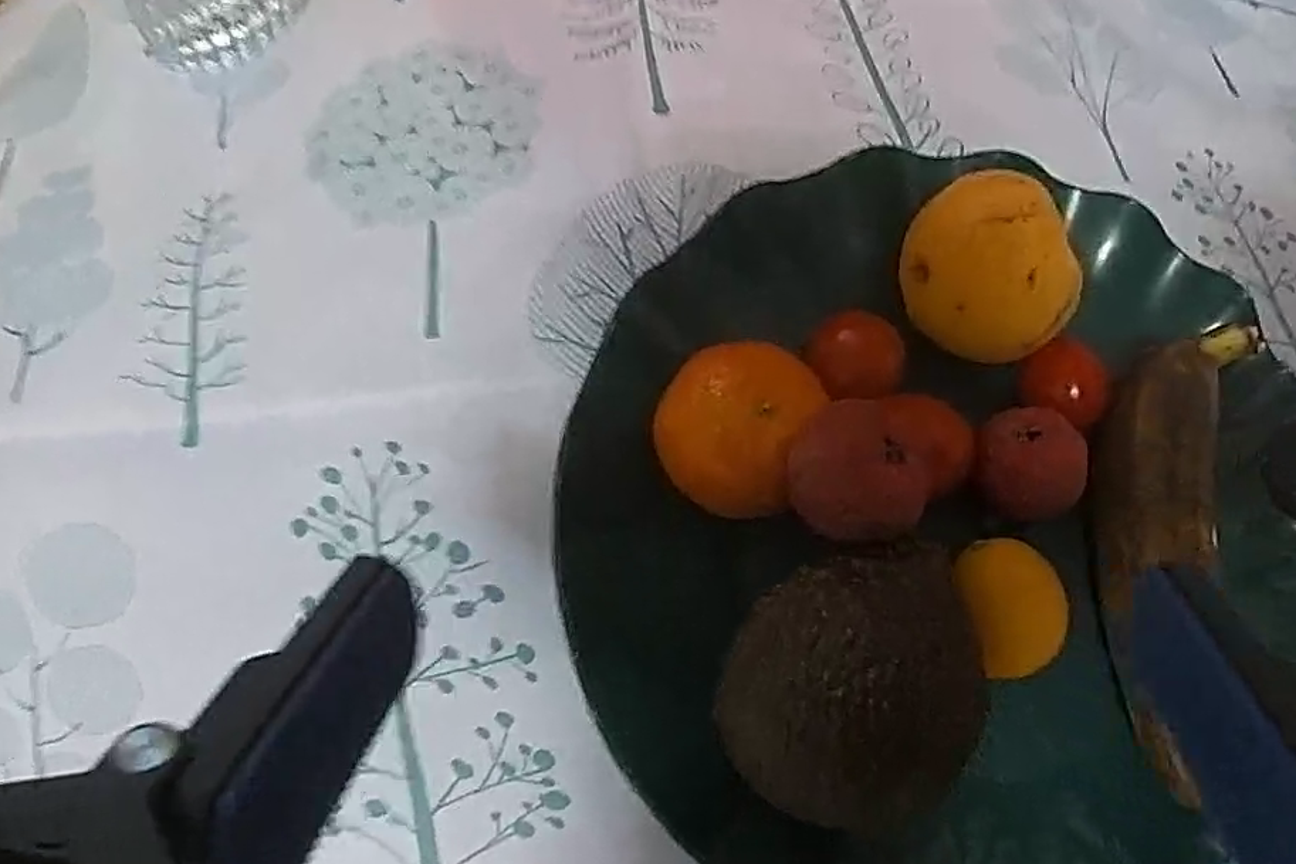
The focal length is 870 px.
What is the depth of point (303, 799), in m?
0.074
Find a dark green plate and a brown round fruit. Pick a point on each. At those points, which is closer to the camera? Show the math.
Dark green plate: at (1056, 843), depth ≈ 19.8 cm
Brown round fruit: at (1025, 453), depth ≈ 22.2 cm
Depths: 19.8 < 22.2
Closer: dark green plate
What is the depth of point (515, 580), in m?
0.222
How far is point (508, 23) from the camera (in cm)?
31.8
